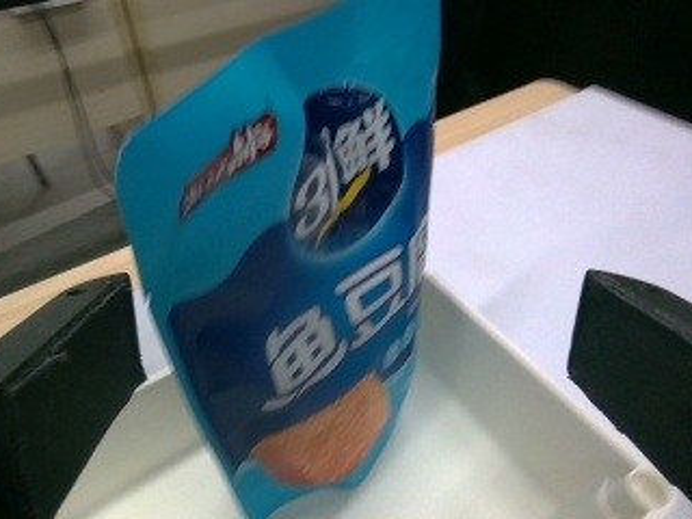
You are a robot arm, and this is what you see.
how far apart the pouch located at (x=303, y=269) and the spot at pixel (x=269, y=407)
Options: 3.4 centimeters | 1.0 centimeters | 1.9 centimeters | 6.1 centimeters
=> 6.1 centimeters
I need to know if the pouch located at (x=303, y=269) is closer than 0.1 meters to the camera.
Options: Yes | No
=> No
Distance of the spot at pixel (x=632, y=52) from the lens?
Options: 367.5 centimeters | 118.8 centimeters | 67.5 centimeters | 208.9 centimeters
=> 118.8 centimeters
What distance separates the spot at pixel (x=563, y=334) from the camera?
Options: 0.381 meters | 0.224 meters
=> 0.381 meters
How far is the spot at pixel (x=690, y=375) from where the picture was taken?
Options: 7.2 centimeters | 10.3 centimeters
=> 7.2 centimeters
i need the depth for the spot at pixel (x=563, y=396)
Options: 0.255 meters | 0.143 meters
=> 0.255 meters
